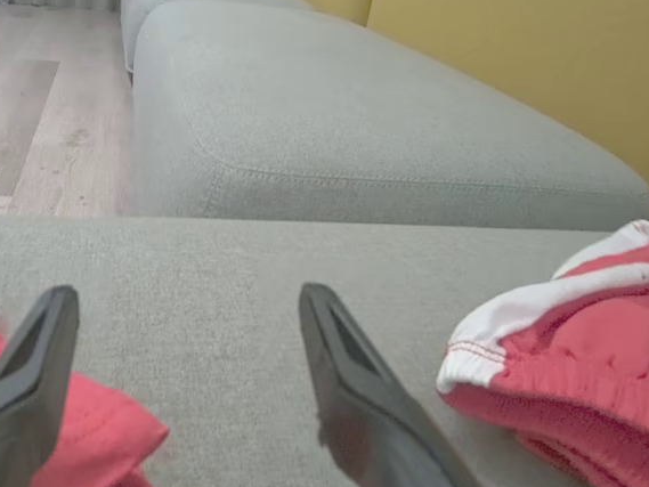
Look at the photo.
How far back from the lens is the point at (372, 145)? approx. 605 millimetres
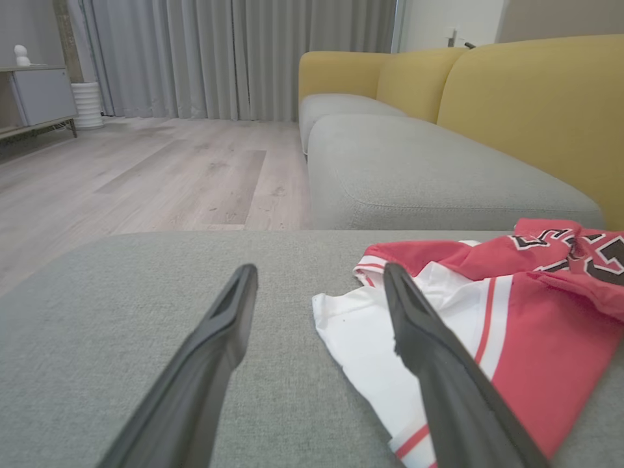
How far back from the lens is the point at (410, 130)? approx. 1061 millimetres
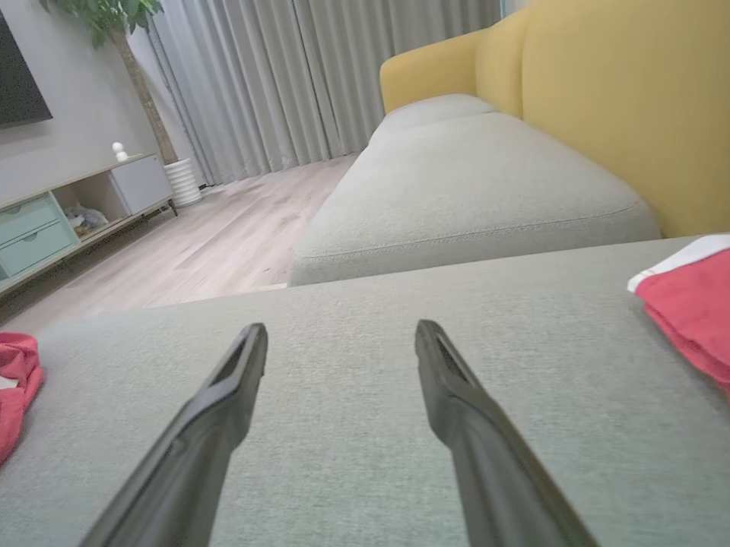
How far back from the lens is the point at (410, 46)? approx. 3169 millimetres
